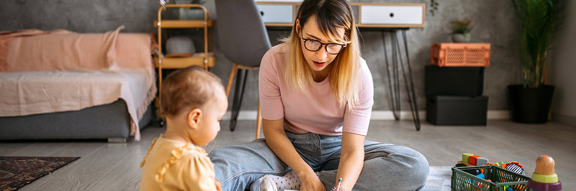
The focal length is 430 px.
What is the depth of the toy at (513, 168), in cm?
152.2
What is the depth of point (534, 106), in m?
3.24
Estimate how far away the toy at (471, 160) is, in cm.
172.4
